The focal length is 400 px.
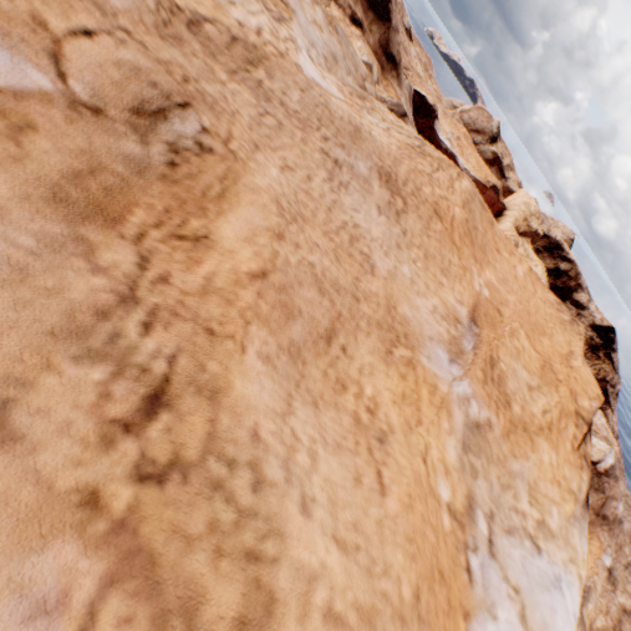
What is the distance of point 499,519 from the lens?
5.73 metres

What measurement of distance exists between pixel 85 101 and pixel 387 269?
4.64 metres

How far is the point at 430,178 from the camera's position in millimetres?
8784

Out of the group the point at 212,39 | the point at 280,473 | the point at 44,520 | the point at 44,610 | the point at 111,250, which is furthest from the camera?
the point at 212,39

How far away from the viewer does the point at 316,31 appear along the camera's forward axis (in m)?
9.96

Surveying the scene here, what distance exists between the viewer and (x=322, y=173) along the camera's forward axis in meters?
6.69

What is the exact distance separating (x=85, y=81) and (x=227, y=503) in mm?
4482

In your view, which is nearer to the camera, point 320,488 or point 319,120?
point 320,488

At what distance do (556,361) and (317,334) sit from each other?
22.3 feet

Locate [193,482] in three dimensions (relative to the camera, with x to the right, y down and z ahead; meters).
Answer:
(-0.88, 1.21, 2.88)

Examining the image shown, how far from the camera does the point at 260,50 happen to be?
6.87 m

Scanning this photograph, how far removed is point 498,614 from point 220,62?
8.21 m

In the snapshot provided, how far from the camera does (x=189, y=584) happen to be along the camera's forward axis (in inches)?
96.8

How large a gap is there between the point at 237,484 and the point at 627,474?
78647mm

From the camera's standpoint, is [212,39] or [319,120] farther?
[319,120]

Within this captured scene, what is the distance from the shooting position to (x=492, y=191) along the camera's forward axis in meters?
35.8

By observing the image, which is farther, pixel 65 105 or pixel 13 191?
pixel 65 105

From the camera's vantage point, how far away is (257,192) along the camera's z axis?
534 centimetres

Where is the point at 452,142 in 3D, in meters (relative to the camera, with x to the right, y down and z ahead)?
(11.72, -14.72, 33.92)

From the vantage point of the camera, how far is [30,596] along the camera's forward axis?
223 cm

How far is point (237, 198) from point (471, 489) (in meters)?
5.12

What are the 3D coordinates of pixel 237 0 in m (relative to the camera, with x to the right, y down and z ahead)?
(-1.31, -5.32, 6.86)

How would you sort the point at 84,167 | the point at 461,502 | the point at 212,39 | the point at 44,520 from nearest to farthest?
the point at 44,520
the point at 84,167
the point at 461,502
the point at 212,39
